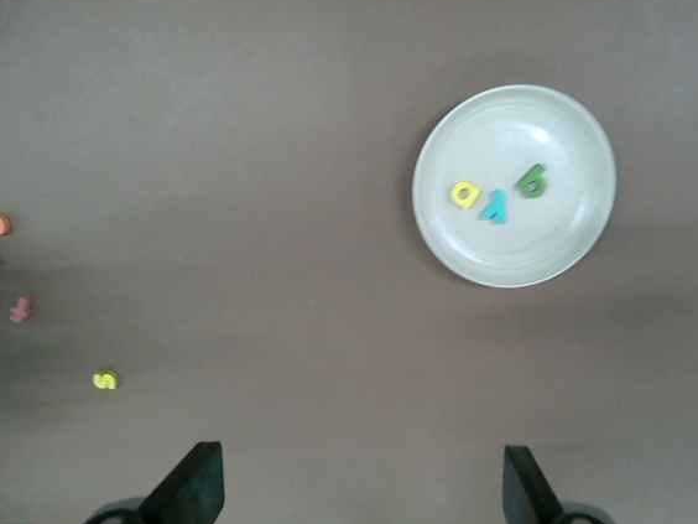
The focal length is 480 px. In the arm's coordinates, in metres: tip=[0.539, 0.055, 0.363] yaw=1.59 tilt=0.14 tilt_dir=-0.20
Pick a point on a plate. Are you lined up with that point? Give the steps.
Plate: pixel (515, 177)
Going straight down, the gripper lands at: (395, 251)
Error right in the picture ≈ 0.123 m
Error up in the picture ≈ 0.077 m
Picture right, in the arm's axes = (cos(yaw), sin(yaw)) = (cos(1.59), sin(1.59)) = (-0.019, 1.000)
Picture up, in the arm's axes = (-sin(yaw), cos(yaw)) = (-1.000, -0.019)
Move = error right × picture right + error up × picture up = 0.123 × (-0.019, 1.000) + 0.077 × (-1.000, -0.019) = (-0.079, 0.122) m
New position = tip + move = (0.539, 0.055) + (-0.079, 0.122) = (0.460, 0.177) m
Length of the move = √((-0.079)² + 0.122²) = 0.145 m
Lined up (within 0.02 m)? 0.145 ≥ 0.02, so no
